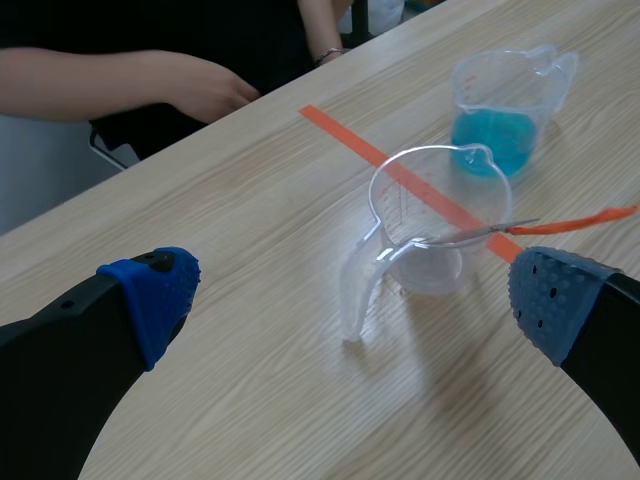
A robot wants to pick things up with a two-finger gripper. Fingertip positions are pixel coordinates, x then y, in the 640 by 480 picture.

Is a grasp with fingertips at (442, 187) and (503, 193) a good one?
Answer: No

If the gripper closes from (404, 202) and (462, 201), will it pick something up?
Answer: No

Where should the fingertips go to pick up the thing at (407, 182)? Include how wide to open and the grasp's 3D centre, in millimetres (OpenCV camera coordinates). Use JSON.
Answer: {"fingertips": [[449, 194], [522, 189]], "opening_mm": 52, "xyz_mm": [121, -42, 290]}

